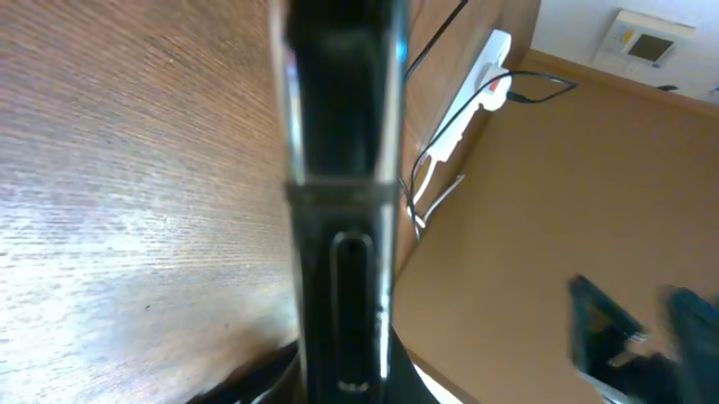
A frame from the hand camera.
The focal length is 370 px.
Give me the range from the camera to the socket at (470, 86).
53.6 cm
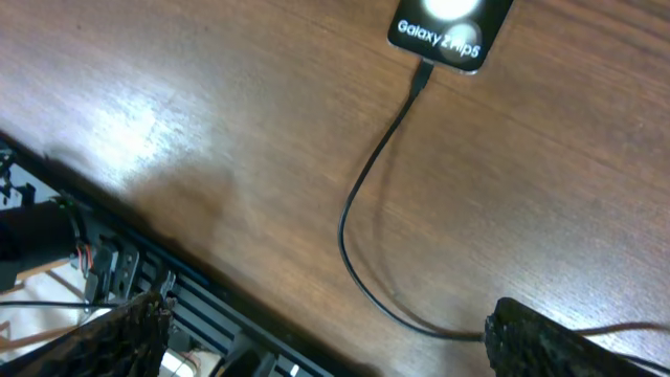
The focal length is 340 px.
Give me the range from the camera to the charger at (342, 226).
29.1 cm
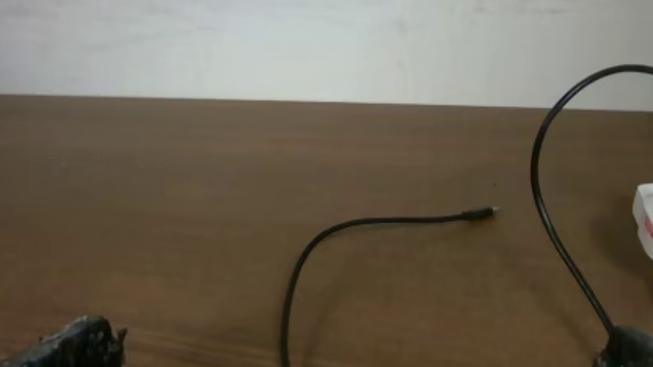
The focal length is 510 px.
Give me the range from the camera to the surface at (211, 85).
67.0 cm
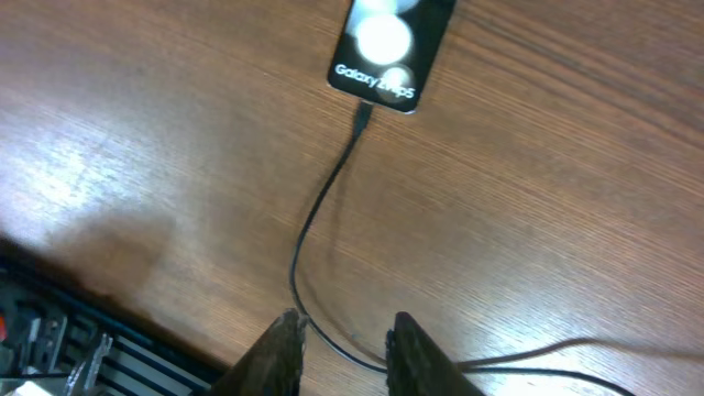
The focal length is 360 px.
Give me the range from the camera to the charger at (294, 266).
29.5 cm
